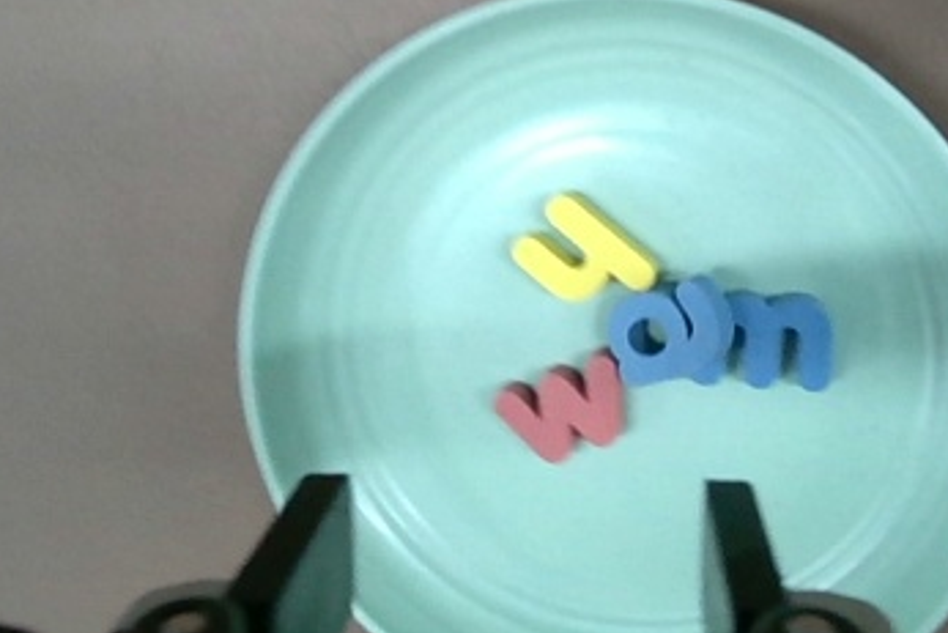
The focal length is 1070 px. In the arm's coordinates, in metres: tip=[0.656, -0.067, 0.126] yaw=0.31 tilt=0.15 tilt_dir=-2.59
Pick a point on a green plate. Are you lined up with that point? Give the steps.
Green plate: pixel (732, 138)
Spot straight below the gripper: (618, 345)
Offset right in the picture ~ 0.030 m
Offset up in the picture ~ 0.054 m
Picture right, in the arm's axes = (cos(yaw), sin(yaw)) = (cos(0.31), sin(0.31)) = (0.952, 0.305)
Picture up, in the arm's axes = (-sin(yaw), cos(yaw)) = (-0.305, 0.952)
Move = offset right * picture right + offset up * picture up = 0.030 * (0.952, 0.305) + 0.054 * (-0.305, 0.952) = (0.012, 0.061) m
New position = tip + move = (0.656, -0.067) + (0.012, 0.061) = (0.668, -0.006) m
Distance to move = sqrt(0.012**2 + 0.061**2) = 0.062 m
Lined up (within 0.02 m)? 0.062 >= 0.02, so no
